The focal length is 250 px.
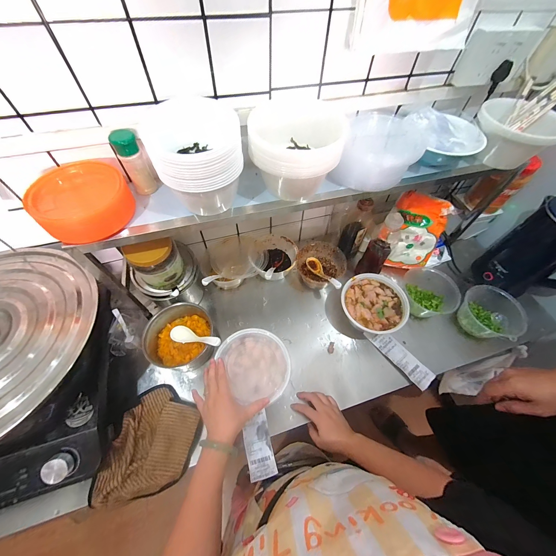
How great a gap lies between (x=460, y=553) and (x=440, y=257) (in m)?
0.754

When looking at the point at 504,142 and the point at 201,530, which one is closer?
the point at 201,530

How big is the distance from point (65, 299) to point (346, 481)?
1.950ft

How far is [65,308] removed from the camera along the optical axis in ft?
1.610

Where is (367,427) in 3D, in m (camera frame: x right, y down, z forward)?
(0.477, 0.802, 1.331)

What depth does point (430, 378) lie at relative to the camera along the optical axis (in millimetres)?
608

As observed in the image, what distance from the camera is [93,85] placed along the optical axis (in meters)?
0.392

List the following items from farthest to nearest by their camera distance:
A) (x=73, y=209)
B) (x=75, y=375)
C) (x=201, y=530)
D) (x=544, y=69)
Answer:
(x=544, y=69) → (x=75, y=375) → (x=73, y=209) → (x=201, y=530)

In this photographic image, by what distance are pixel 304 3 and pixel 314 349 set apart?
2.203ft

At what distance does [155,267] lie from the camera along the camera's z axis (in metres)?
0.545

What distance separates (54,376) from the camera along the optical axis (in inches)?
16.40

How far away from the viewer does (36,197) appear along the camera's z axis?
0.406 meters

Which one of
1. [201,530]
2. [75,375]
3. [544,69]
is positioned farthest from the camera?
[544,69]

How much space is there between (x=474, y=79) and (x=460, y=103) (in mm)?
72

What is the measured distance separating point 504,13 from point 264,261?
27.84 inches

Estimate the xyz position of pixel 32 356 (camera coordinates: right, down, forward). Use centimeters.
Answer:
(-44.1, 14.1, 44.5)

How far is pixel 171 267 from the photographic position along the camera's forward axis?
56.5 centimetres

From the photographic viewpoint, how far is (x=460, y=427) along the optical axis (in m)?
0.839

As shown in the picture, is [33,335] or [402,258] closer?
[33,335]

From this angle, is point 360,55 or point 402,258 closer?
point 360,55

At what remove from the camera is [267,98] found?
18.59 inches

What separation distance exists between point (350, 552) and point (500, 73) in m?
0.874

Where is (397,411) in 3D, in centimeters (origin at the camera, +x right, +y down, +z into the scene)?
(64.7, 72.3, 134.2)
